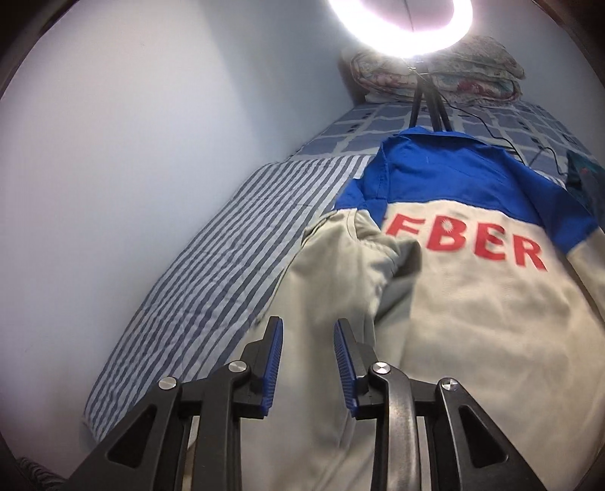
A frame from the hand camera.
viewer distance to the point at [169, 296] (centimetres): 33.3
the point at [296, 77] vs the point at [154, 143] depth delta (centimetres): 20.1
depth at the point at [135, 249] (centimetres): 38.2
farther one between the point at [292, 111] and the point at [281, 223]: point at [292, 111]
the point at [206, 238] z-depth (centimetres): 41.1
